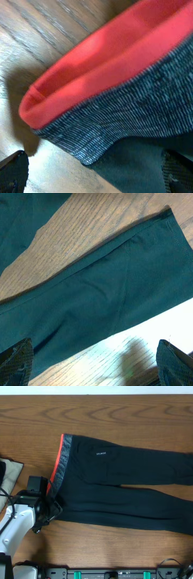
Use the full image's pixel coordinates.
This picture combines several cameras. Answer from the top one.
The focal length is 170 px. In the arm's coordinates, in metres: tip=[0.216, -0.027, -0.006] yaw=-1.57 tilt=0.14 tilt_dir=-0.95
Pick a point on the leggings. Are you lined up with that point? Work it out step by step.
Leggings: at (171, 92)
Going straight down, the gripper lands at: (89, 158)
Offset right in the image ≈ 0.027 m
Offset up in the image ≈ 0.046 m
Image right, in the arm's axes = (cos(yaw), sin(yaw)) = (cos(-1.57), sin(-1.57)) = (0.001, -1.000)
Image up, in the arm's axes = (-sin(yaw), cos(yaw)) = (1.000, 0.001)
Move = offset right · image right + offset up · image up = 0.027 · (0.001, -1.000) + 0.046 · (1.000, 0.001) = (0.046, -0.027) m
Goal = tip + move = (0.216, -0.027) + (0.046, -0.027) = (0.262, -0.054) m
Length of the move = √(0.046² + (-0.027)²) = 0.053 m
Lined up (within 0.02 m)? 0.053 ≥ 0.02, so no
